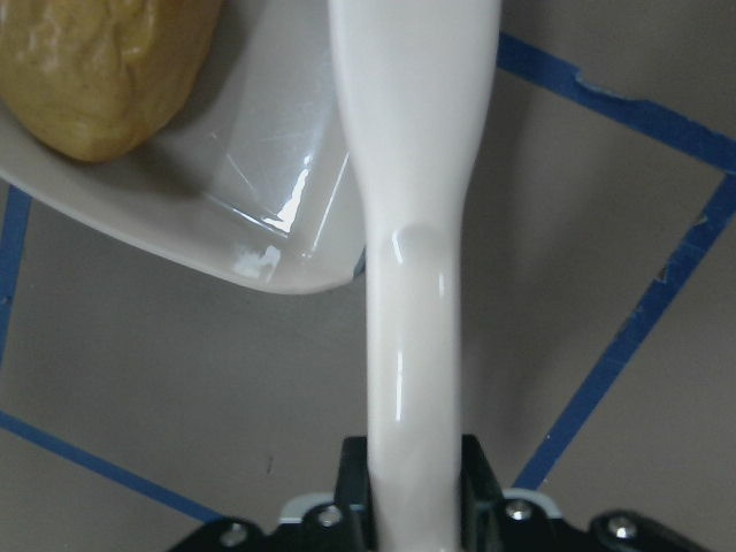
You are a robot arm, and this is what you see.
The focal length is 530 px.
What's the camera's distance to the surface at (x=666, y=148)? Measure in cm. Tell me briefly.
Maybe 17.2 cm.
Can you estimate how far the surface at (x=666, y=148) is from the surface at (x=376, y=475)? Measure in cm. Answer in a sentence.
The distance is about 13.7 cm.
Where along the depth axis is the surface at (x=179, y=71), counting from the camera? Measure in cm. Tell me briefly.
About 16.1 cm.
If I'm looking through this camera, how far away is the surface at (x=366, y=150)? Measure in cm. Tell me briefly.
About 13.0 cm.
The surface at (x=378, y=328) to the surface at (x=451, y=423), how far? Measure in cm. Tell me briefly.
About 2.9 cm.
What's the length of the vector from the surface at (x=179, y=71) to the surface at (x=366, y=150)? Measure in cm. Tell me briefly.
Roughly 7.2 cm in a straight line.
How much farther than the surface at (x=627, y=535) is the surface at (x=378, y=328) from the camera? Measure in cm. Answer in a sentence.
That's about 2.9 cm.
